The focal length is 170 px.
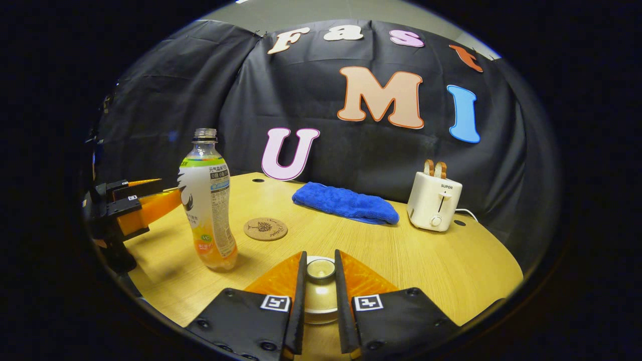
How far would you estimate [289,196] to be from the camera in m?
0.569

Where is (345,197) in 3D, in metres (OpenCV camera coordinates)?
(0.075, 0.046, 0.509)

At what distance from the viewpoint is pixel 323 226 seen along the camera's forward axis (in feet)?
1.235

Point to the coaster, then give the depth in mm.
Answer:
[265,228], 316 mm

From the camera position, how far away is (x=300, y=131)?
723 mm

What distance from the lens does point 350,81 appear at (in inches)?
22.58

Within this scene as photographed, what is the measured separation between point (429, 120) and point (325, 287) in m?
0.708

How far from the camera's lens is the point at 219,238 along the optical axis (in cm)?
15.1

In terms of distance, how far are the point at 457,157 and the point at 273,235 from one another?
2.365 ft

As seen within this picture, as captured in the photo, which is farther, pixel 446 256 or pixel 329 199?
pixel 329 199

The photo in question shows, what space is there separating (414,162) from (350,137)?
11.60 inches

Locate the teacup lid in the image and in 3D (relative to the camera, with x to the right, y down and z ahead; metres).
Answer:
[320, 269], at (-0.002, 0.082, 0.120)

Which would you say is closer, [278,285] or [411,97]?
[278,285]

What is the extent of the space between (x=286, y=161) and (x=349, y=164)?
31.9 cm

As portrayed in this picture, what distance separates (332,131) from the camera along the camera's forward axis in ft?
2.217

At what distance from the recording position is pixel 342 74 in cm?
57.9

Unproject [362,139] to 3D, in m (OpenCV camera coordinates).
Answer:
(0.170, -0.215, 0.636)

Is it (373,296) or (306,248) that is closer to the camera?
(373,296)

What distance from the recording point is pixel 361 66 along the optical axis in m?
0.544
